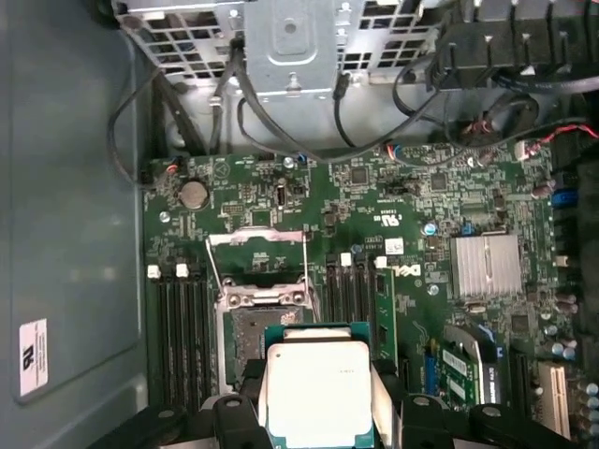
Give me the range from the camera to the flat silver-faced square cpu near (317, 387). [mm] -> 151
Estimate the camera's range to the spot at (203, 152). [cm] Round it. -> 29
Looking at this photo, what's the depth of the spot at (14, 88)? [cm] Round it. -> 16
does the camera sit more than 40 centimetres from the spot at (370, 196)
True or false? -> false
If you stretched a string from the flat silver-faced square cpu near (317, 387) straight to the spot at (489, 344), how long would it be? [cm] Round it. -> 11
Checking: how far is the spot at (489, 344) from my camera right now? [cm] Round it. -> 20
